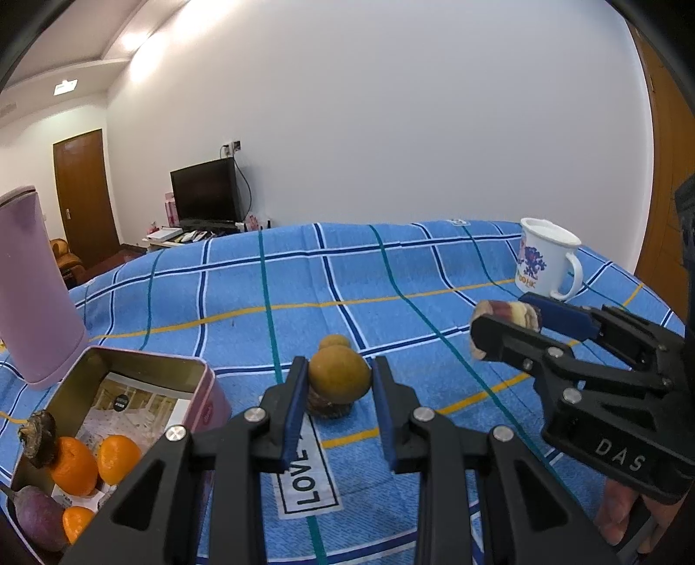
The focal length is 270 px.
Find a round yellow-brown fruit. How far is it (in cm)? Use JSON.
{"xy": [341, 377], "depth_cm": 10.7}
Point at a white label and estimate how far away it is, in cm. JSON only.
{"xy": [305, 491], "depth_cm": 12.5}
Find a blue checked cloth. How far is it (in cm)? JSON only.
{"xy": [244, 303], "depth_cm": 28.0}
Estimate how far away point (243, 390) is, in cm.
19.4
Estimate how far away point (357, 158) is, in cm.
123.3
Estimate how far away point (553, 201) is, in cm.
89.0
